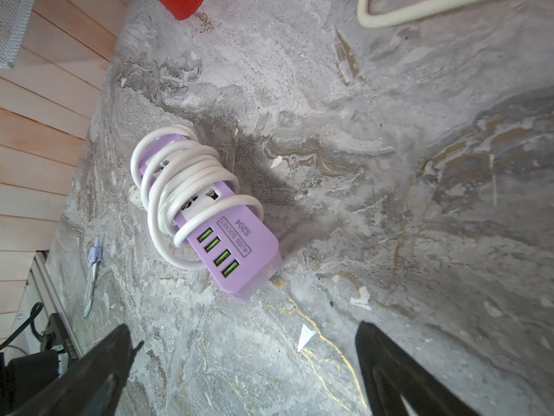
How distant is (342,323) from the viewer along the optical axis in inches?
6.52

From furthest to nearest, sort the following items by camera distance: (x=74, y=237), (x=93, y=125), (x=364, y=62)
(x=93, y=125)
(x=74, y=237)
(x=364, y=62)

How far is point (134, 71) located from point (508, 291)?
0.51m

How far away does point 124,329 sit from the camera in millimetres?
84

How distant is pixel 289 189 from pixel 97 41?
563 millimetres

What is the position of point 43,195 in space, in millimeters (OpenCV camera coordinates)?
(-518, -27, 449)

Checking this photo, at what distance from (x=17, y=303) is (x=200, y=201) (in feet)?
2.17

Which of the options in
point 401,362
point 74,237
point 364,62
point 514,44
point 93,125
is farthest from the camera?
point 93,125

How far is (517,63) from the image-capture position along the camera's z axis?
0.482 feet

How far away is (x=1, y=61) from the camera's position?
0.30m

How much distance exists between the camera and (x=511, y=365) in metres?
0.13

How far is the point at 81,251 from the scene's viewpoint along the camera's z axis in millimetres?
368

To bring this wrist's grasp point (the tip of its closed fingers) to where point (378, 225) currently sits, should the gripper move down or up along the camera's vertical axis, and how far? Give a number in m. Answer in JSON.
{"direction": "up", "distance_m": 0.039}

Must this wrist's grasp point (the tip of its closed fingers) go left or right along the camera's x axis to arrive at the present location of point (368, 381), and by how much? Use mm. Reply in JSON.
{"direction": "right", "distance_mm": 45}

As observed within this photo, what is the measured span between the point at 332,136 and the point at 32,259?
0.69 meters

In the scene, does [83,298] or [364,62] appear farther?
[83,298]

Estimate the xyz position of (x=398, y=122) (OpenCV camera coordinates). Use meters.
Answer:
(0.081, -0.055, 0.170)

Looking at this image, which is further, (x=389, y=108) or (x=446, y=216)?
(x=389, y=108)

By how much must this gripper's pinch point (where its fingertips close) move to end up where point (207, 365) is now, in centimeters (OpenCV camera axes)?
(-5.3, 8.7, 11.5)

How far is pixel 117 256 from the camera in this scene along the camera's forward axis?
1.024 feet

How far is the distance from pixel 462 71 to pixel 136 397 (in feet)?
1.31

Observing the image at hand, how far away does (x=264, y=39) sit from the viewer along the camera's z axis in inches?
9.54

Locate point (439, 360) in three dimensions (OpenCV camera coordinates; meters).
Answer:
(0.087, 0.078, 0.141)

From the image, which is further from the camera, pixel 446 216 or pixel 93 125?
pixel 93 125

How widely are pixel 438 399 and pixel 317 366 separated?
0.12 meters

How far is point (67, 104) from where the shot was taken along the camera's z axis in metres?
0.44

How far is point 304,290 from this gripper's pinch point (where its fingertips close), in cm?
9.2
